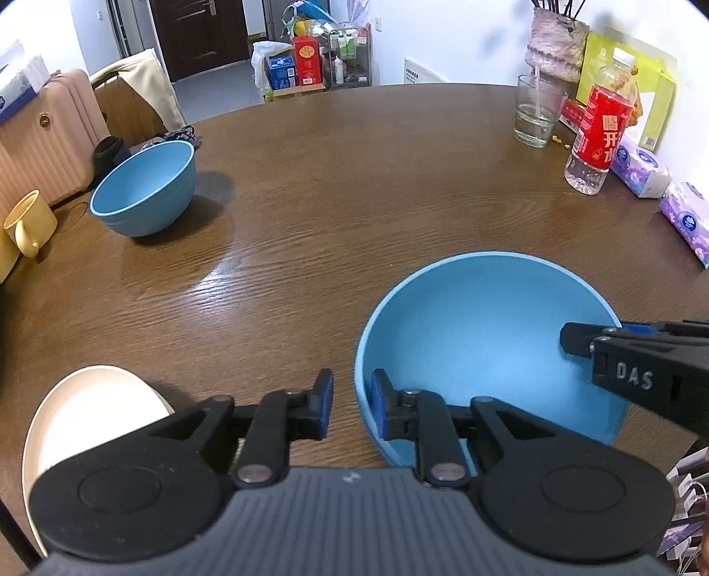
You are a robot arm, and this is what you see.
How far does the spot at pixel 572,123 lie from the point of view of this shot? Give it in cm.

Maybe 50.0 centimeters.

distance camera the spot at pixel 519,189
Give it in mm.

About 385 millimeters.

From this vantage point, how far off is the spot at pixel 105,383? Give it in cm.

Close to 21.4 centimeters.

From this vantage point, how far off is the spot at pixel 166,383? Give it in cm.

Its depth is about 24.9 centimeters.

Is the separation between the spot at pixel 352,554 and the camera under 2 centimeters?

No.

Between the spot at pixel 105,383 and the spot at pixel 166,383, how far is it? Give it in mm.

Approximately 58 millimeters.

